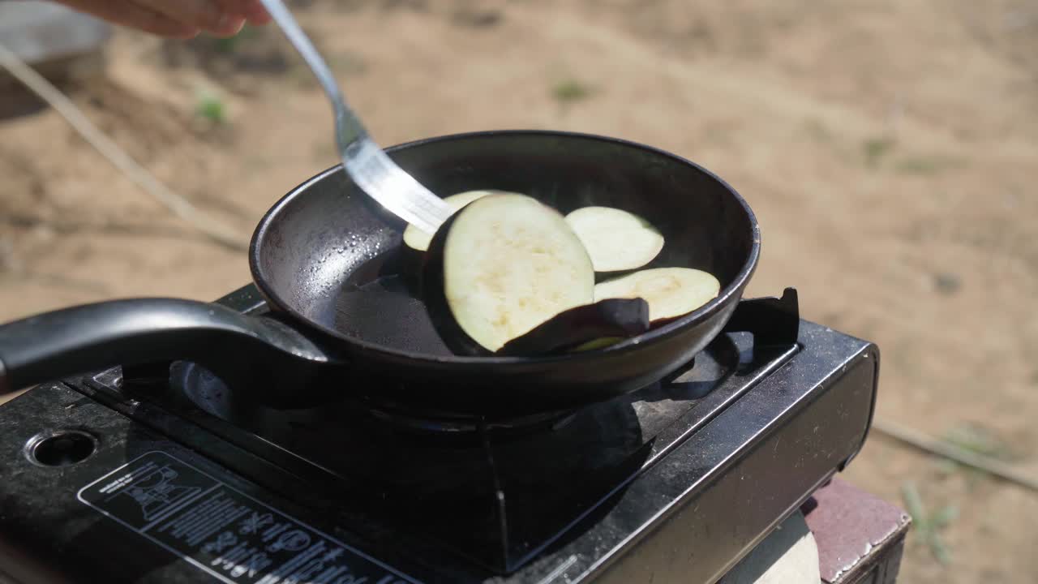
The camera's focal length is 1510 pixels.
The span of the eggplant slice at <503, 272> from edge to edge is 8.1 cm.
The real-world length of the pan rim comes to approximately 22.3 cm.
As the crow flies, the pan rim at <514, 362> to the eggplant slice at <503, 272> is 11.4 cm.
